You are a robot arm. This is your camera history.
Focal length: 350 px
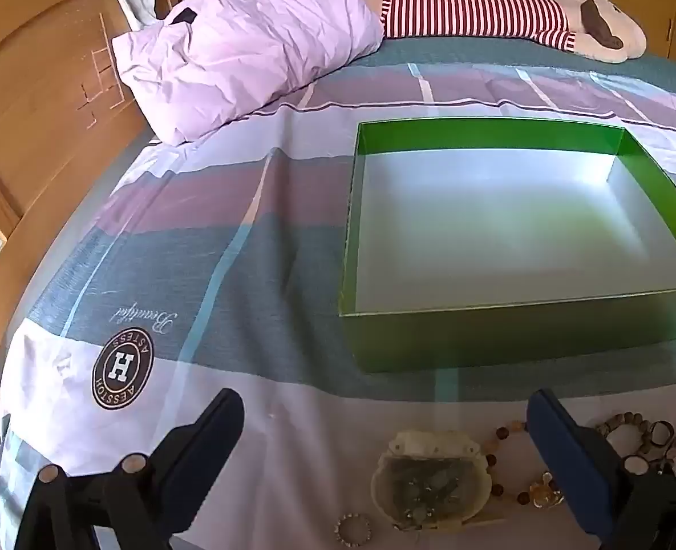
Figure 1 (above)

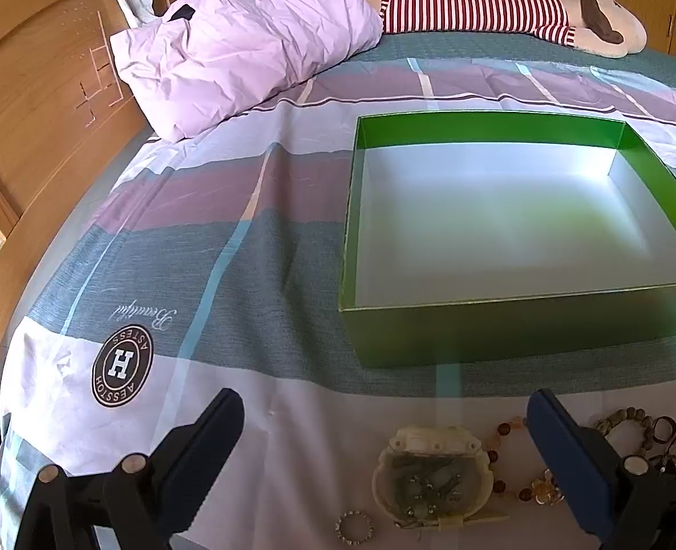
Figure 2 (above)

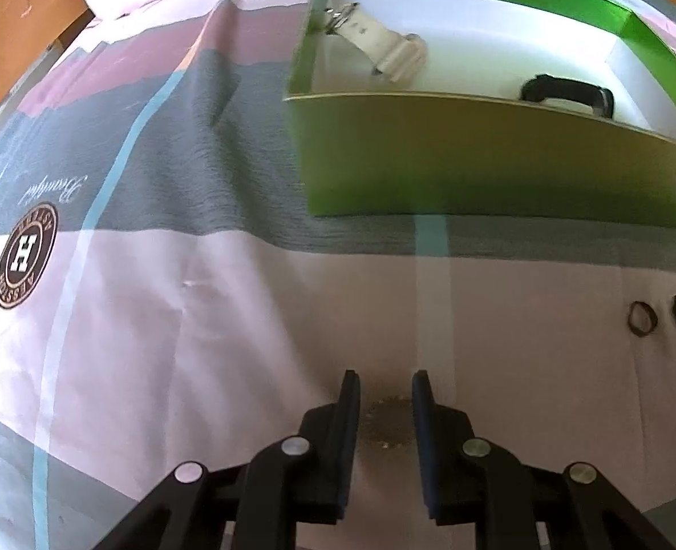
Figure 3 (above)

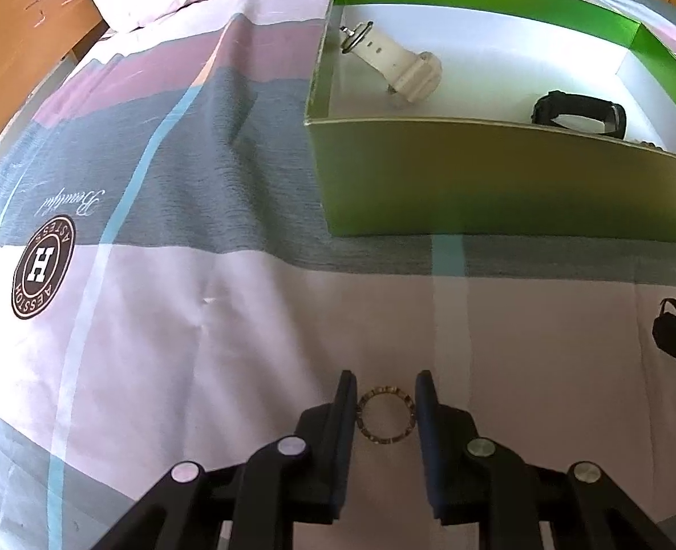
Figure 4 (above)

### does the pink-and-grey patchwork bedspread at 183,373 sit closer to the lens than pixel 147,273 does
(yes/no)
Yes

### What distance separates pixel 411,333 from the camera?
About 5.7 in

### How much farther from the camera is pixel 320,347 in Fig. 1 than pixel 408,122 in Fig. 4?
5.6 in

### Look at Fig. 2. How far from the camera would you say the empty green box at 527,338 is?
About 7.1 in

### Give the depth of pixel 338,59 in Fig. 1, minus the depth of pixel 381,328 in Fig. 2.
16.7 in

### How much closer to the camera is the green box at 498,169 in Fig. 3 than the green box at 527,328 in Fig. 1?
1.7 in

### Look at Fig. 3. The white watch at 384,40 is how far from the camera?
About 6.1 in

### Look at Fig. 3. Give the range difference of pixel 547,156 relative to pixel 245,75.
About -4.1 in

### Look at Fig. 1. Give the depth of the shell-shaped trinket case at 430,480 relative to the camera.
About 6.5 in

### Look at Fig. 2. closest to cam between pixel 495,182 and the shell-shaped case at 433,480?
The shell-shaped case at 433,480

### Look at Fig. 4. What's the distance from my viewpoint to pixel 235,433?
About 5.2 in

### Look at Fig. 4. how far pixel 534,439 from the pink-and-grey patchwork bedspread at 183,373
About 6.2 in

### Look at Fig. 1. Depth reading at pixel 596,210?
About 10.8 in

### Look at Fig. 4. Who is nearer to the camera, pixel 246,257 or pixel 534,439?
Pixel 534,439

